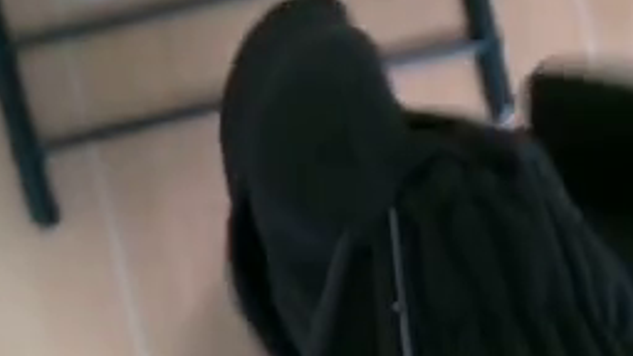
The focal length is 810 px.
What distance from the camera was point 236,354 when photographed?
50.65 inches

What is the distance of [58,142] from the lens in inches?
51.16

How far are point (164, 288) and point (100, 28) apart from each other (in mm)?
418

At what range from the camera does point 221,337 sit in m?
1.289

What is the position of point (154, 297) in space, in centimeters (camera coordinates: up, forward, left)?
(-19.1, 128.8, 25.5)

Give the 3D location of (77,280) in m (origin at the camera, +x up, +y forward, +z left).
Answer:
(-0.162, 1.281, 0.372)

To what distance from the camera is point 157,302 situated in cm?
128.7

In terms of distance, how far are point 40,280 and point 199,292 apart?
0.243 m

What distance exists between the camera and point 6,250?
1.277 metres

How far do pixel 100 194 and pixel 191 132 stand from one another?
17.3 cm

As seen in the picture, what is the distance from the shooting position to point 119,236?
1.295 metres

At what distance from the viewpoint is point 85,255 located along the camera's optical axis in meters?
1.287

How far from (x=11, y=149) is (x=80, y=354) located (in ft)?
1.099

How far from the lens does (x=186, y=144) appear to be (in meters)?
1.319

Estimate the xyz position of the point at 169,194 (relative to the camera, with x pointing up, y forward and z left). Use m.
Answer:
(-0.028, 1.309, 0.232)

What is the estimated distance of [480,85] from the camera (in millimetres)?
1359
